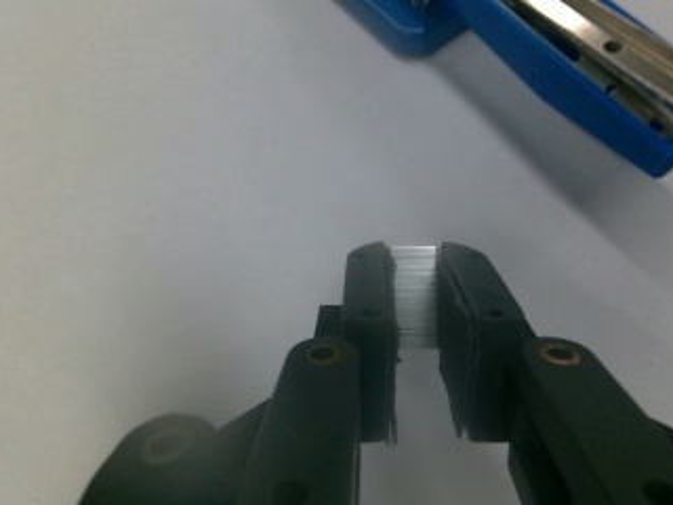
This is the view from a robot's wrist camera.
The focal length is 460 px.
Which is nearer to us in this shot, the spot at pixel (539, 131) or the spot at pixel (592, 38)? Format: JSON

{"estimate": "spot at pixel (592, 38)"}

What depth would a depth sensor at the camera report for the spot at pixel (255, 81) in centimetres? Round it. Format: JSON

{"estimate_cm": 16}

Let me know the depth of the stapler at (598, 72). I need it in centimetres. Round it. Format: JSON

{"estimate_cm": 11}

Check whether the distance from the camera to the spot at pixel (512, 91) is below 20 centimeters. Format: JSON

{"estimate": true}

